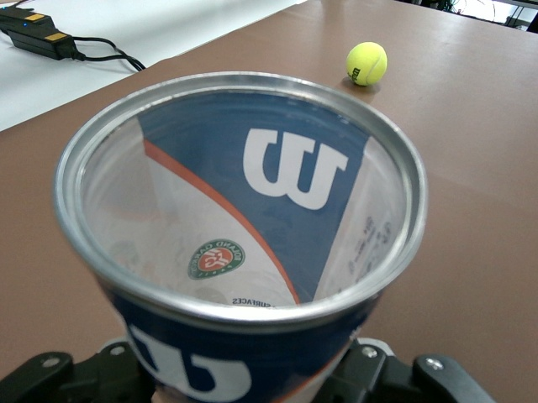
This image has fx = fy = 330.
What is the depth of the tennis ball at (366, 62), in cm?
52.2
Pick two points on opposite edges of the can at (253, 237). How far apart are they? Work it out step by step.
Physical span ≈ 7.7 cm
Endpoints: (67, 237), (421, 237)
Span in the image = 421 - 67 = 354 px
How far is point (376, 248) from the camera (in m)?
0.096
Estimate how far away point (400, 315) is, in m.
0.268
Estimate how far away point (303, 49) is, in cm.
65.9
